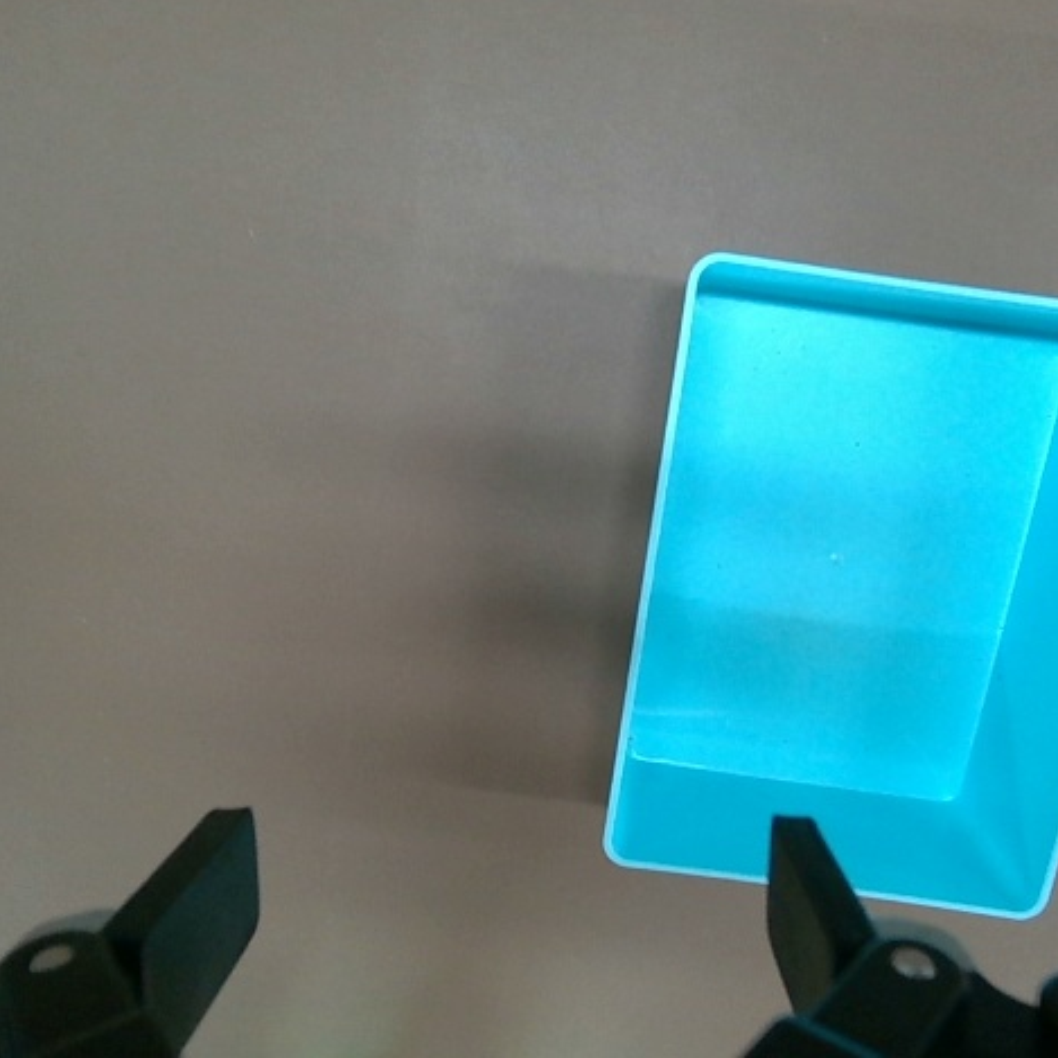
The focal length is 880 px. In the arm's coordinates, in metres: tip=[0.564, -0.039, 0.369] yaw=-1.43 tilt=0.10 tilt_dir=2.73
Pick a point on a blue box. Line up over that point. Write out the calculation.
Blue box: at (917, 472)
Spot straight below the gripper: (585, 498)
Error right in the image ≈ 0.197 m
Error up in the image ≈ 0.015 m
Image right, in the arm's axes = (cos(yaw), sin(yaw)) = (cos(-1.43), sin(-1.43)) = (0.140, -0.990)
Image up, in the arm's axes = (-sin(yaw), cos(yaw)) = (0.990, 0.140)
Move = error right × image right + error up × image up = 0.197 × (0.140, -0.990) + 0.015 × (0.990, 0.140) = (0.042, -0.193) m
Target = tip + move = (0.564, -0.039) + (0.042, -0.193) = (0.606, -0.232) m
Length of the move = √(0.042² + (-0.193)²) = 0.198 m
Lined up already (within 0.02 m)? 0.198 ≥ 0.02, so no
